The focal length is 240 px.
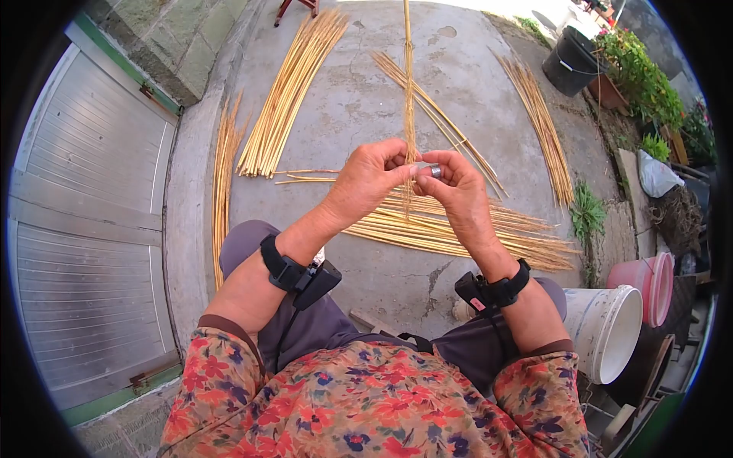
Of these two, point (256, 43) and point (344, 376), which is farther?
point (256, 43)

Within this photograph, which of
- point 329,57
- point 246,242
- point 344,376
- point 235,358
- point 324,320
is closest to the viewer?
point 235,358

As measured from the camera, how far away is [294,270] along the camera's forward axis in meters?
0.246

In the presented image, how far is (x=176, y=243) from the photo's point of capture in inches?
26.59

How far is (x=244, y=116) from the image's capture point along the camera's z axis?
0.792 metres

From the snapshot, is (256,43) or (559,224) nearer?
(559,224)

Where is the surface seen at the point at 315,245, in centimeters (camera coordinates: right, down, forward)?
(-5.6, 2.0, 24.8)

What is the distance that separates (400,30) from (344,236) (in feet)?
3.347

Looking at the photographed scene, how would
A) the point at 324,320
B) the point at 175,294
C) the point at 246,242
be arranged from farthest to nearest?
the point at 175,294 > the point at 324,320 > the point at 246,242

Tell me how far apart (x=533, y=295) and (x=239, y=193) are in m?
0.884

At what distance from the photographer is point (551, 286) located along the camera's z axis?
0.286 meters

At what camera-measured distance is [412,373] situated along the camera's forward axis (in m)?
0.247

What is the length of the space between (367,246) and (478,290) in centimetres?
46.2

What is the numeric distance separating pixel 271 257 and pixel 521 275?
29.3cm

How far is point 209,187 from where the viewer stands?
0.719m

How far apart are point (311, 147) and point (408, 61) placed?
63.0 cm

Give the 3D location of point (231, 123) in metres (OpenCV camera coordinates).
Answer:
(-0.544, -0.417, 0.764)

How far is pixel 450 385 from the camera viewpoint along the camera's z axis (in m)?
0.214

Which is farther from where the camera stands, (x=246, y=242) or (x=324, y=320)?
(x=324, y=320)

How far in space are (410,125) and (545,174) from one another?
0.856 m

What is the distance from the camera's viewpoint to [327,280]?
0.928 feet

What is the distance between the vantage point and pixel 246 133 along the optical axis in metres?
0.789

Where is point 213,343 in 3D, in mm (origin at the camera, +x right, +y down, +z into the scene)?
(-163, 124, 188)
